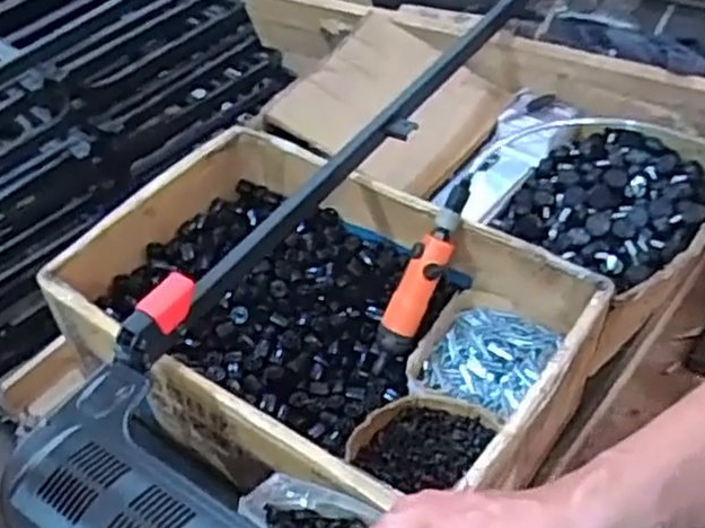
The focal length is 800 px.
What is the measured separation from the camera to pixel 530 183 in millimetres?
1078

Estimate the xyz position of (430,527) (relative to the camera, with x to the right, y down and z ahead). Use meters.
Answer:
(0.041, 0.140, 0.423)

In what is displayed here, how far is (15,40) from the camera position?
2417 millimetres

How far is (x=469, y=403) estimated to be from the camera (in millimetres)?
840

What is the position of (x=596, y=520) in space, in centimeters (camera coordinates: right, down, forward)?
(12.7, 13.5, 42.2)

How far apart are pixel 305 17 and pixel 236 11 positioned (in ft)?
1.58

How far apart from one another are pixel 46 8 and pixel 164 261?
167.5 centimetres

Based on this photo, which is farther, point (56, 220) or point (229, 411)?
point (56, 220)

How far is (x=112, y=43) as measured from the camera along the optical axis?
1.79 m

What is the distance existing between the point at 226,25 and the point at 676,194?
1.15 m

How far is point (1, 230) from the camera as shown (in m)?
1.48

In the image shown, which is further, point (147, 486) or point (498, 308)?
point (498, 308)

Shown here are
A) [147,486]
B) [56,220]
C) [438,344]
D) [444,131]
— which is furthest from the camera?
[56,220]

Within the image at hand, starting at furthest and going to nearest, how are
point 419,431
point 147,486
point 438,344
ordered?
point 438,344 > point 419,431 > point 147,486

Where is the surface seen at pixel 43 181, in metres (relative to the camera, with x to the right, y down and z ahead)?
(-0.587, -0.156, 1.492)

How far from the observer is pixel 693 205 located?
37.30 inches

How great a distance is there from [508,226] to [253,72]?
104.4 centimetres

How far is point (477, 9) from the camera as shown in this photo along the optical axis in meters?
1.29

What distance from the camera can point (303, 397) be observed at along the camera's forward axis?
0.89m

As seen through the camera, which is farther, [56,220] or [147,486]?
[56,220]

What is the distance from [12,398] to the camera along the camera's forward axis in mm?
1034

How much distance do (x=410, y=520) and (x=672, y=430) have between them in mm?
149

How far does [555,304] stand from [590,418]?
0.575 ft
